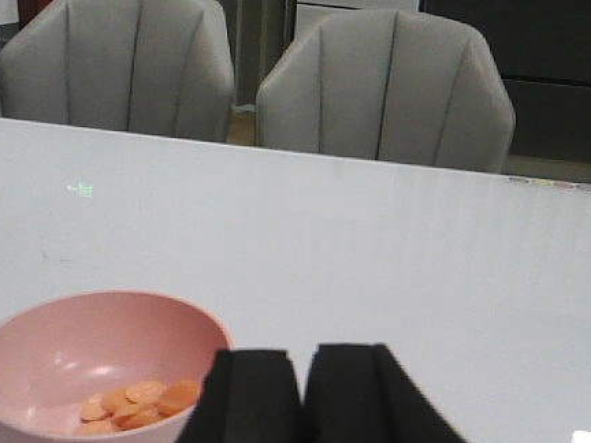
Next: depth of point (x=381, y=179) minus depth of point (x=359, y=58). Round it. -0.5 m
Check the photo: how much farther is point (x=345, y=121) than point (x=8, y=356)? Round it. 1.0 m
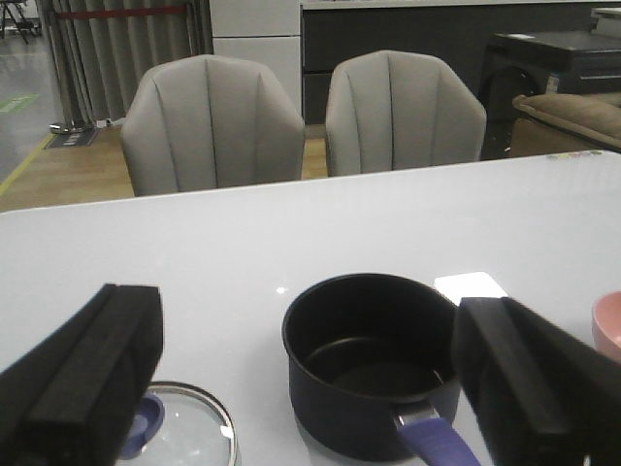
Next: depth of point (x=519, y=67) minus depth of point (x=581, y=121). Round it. 0.5 m
